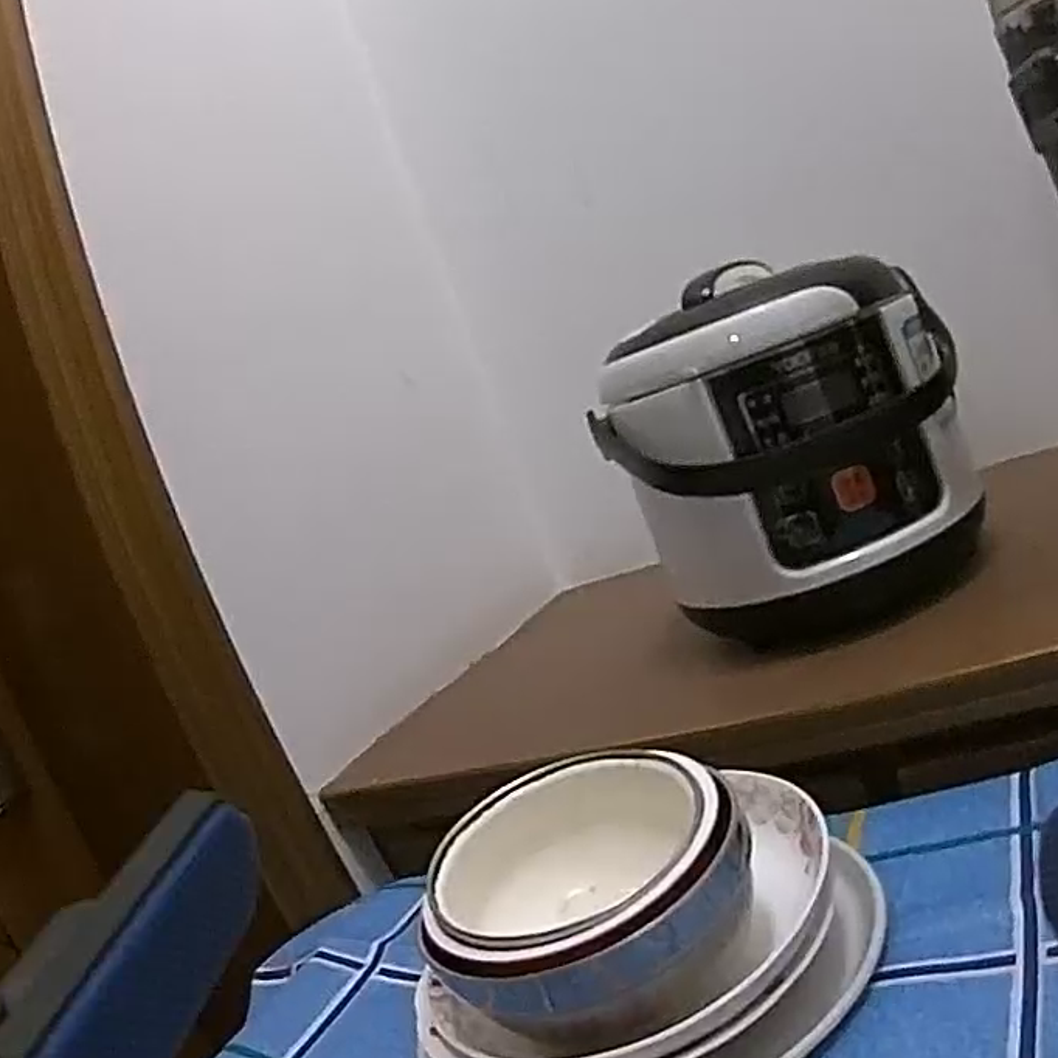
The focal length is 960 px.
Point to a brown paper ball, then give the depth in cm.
no brown paper ball in view
